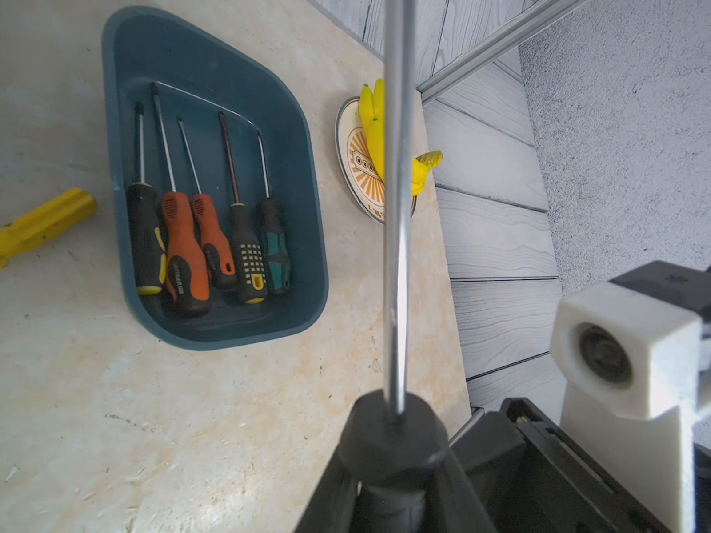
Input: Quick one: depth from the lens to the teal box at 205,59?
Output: 289 mm
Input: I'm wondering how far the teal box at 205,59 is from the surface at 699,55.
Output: 718 mm
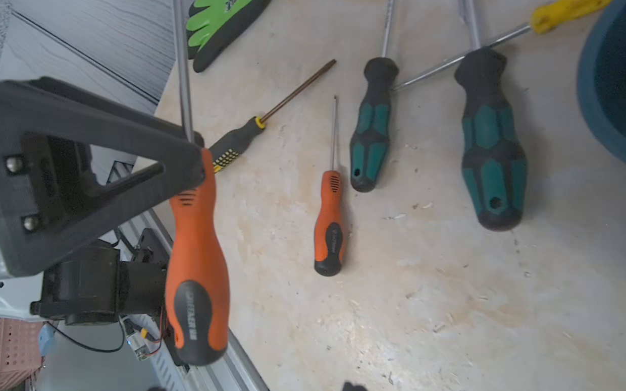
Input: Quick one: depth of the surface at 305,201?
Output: 327 mm
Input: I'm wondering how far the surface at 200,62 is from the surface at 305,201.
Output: 264 mm
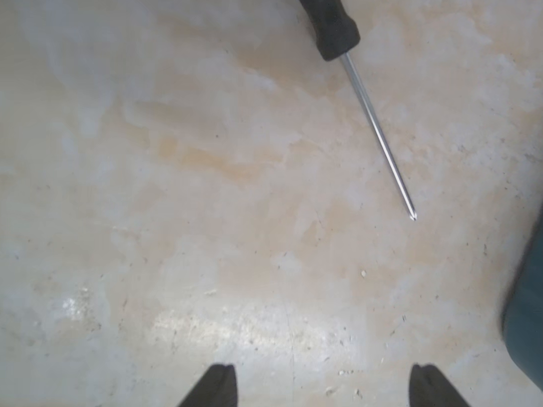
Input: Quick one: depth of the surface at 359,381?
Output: 220 mm
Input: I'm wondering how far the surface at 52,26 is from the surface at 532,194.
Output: 280 mm
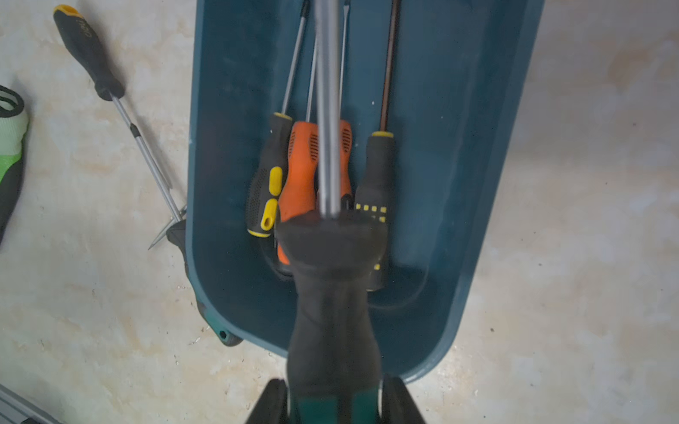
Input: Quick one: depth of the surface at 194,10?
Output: 241 mm
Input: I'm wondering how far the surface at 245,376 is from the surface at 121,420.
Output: 214 mm
